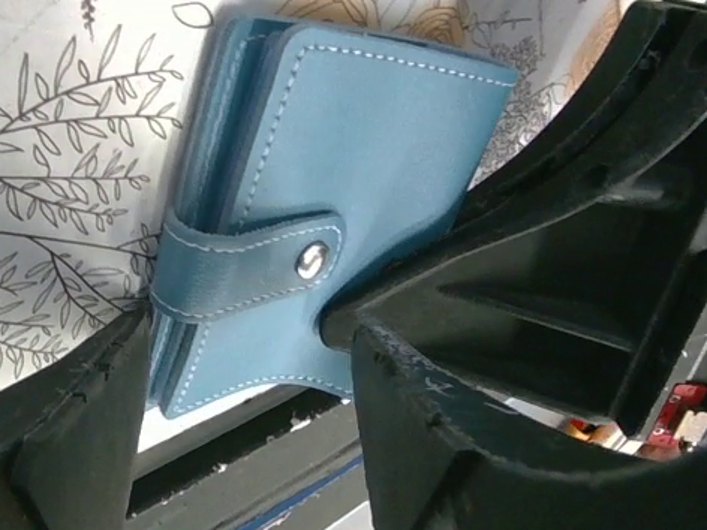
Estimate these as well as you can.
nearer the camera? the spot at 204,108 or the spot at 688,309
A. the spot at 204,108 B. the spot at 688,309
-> A.
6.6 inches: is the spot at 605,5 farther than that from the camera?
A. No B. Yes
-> B.
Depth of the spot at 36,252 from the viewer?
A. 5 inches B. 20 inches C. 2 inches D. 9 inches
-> A.
